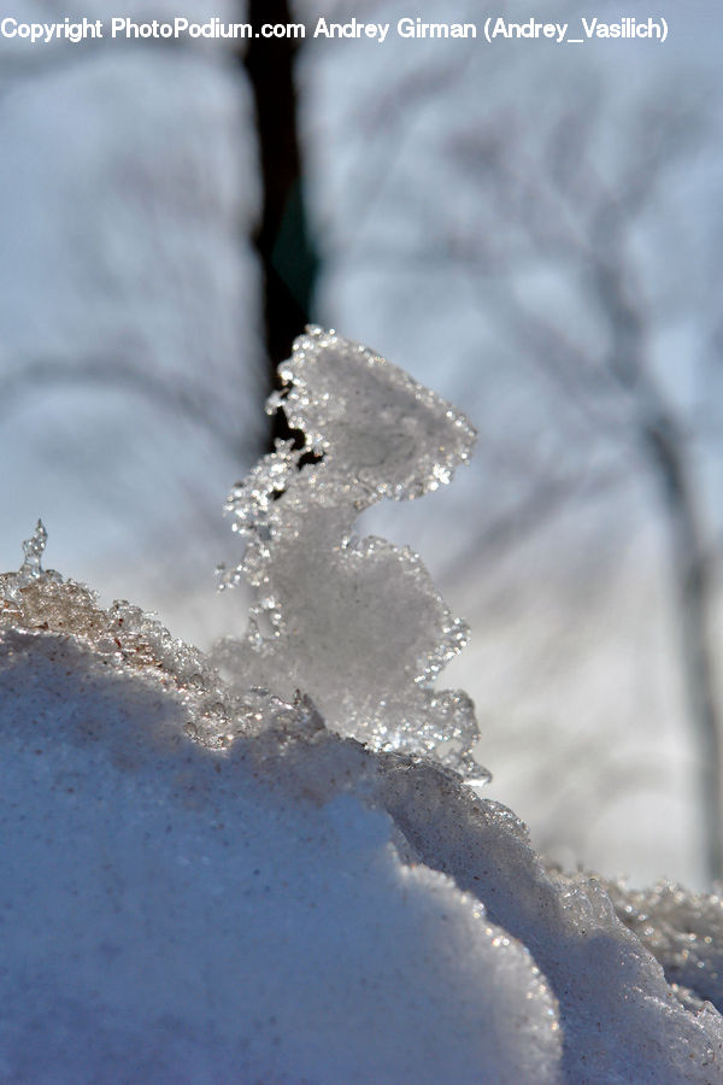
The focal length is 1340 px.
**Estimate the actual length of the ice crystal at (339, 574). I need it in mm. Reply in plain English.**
I'd put the ice crystal at (339, 574) at 100 mm.

